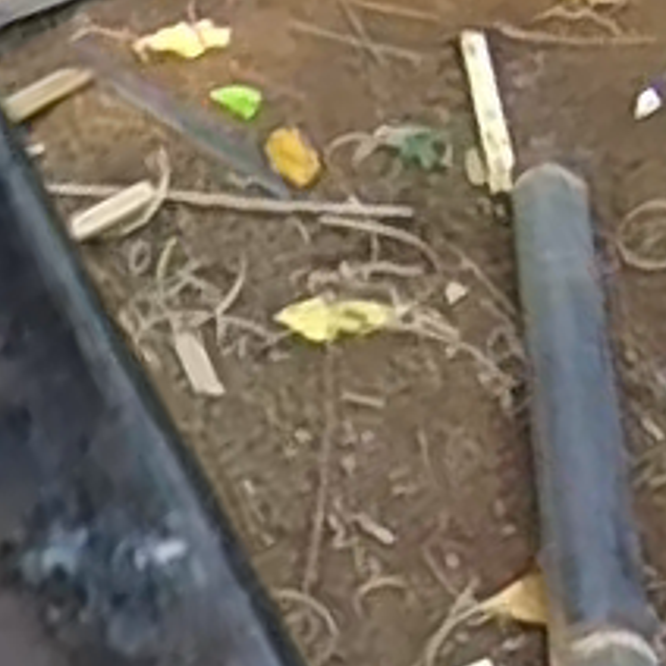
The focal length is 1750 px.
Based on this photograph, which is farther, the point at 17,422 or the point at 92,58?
the point at 92,58

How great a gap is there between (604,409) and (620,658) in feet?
0.80

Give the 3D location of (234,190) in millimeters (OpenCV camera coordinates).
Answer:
(-79, -114, 1397)

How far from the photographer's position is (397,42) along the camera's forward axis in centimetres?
164.7

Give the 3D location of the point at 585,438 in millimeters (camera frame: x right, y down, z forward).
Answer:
(169, 70, 1169)

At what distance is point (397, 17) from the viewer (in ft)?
5.55

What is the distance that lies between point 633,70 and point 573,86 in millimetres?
62

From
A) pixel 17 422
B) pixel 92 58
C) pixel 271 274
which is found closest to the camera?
pixel 17 422

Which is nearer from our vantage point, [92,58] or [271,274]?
[271,274]

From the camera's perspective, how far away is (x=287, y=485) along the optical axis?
1.17m

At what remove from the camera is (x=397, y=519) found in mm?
1163

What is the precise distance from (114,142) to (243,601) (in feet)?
4.14

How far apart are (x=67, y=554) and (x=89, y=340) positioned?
0.02 m

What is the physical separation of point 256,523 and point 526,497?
18.4 cm

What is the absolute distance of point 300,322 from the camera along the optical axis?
4.241ft

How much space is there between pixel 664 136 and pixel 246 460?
23.54 inches

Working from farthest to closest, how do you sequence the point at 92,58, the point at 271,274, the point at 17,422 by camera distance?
the point at 92,58 → the point at 271,274 → the point at 17,422

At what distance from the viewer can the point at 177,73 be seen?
1.52m

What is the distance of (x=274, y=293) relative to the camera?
4.294ft

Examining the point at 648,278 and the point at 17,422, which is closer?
the point at 17,422

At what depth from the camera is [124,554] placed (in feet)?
0.47

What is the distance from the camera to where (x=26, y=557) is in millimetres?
146

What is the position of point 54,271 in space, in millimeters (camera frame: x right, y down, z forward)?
(-21, -5, 133)
